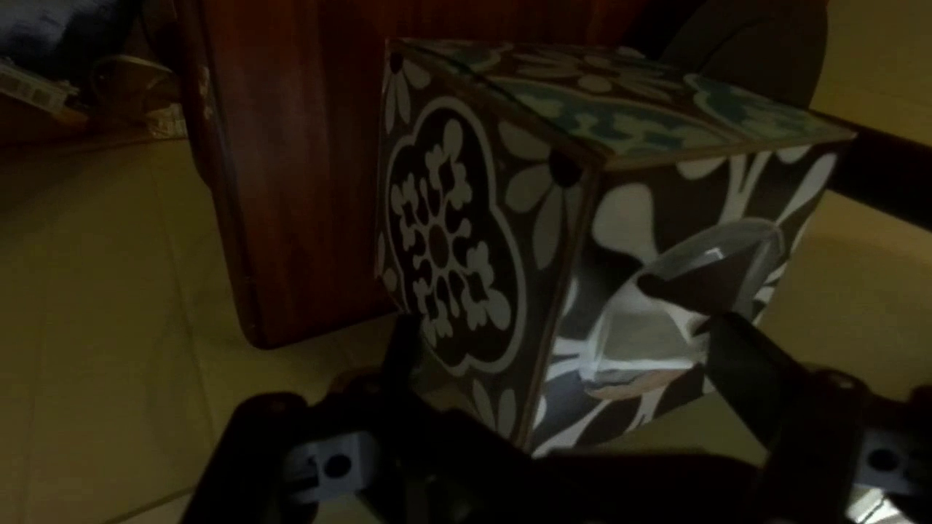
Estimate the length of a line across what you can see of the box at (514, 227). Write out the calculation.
Physical size ≈ 16.2 cm
Endpoints: (379, 179), (760, 315)
Size in the image = √((760 − 379)² + (315 − 179)²) = 405 px
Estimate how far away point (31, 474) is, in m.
0.268
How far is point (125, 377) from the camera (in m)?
0.325
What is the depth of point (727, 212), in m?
0.152
